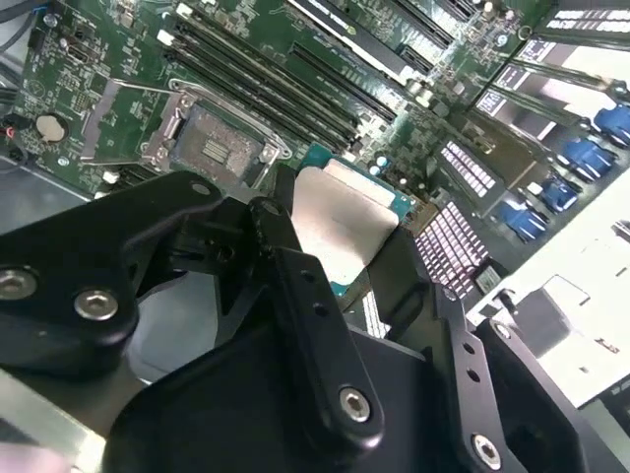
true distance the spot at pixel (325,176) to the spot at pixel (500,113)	22.5 cm.
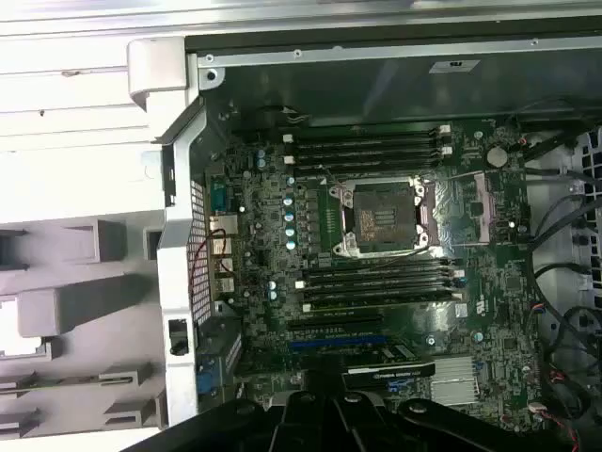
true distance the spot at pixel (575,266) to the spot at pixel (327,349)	26.6 cm.
